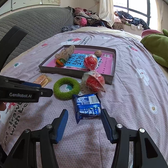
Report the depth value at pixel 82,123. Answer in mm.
152 mm.
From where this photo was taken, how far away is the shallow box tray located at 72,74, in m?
0.265 m.
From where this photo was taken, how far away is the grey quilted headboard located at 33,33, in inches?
26.4 in.
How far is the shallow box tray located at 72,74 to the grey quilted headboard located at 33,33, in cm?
90.9 cm.
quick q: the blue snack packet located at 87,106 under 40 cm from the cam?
Yes.
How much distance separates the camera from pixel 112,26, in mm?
1846 mm.
